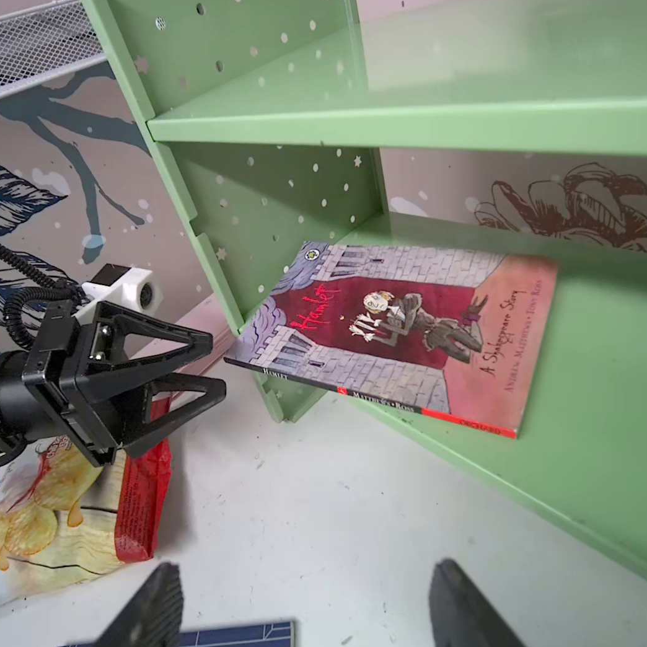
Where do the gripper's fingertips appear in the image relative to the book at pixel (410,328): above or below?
Below.
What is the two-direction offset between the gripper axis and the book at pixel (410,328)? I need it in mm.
Right by 66 mm, then down by 25 mm.
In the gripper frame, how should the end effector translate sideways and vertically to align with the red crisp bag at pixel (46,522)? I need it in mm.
Left by 215 mm, then down by 188 mm.
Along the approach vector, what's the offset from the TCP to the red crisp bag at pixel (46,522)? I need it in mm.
Roughly 181 mm.
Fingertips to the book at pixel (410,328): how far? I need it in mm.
Roughly 197 mm.
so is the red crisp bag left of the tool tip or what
Yep.
